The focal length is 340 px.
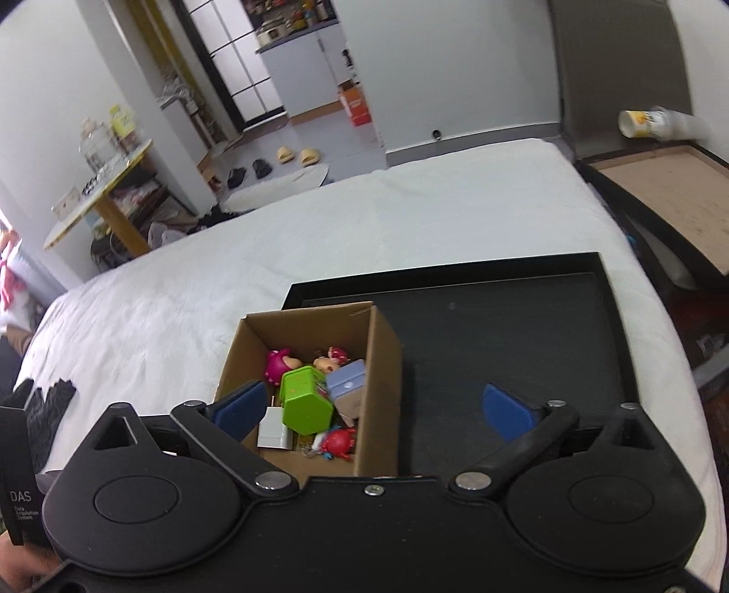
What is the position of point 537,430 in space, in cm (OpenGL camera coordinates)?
(4.0, -3.2, -7.2)

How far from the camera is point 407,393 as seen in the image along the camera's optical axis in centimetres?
32.1

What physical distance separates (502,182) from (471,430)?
381 millimetres

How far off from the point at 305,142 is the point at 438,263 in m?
1.904

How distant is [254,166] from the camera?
1827mm

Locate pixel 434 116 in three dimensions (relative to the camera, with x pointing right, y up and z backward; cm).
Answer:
(26.2, 80.8, -130.8)

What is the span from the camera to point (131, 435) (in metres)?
0.063

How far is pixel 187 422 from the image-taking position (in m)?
0.074

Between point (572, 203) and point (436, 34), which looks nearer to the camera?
point (572, 203)

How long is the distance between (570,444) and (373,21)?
146.0 cm

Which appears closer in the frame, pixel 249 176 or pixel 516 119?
pixel 516 119

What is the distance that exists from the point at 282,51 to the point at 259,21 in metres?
0.537

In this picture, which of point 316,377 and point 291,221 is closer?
point 316,377

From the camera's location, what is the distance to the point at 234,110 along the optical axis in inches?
99.58

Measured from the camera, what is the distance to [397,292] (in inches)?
16.03

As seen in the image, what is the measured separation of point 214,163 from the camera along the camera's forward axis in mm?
2343

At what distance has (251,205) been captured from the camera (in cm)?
159.4

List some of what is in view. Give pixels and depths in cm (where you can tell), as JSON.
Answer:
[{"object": "tipped plastic bottle", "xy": [656, 123]}, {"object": "bare black tray", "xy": [524, 329], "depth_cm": 32.4}, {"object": "brown-topped stand", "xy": [670, 196]}]
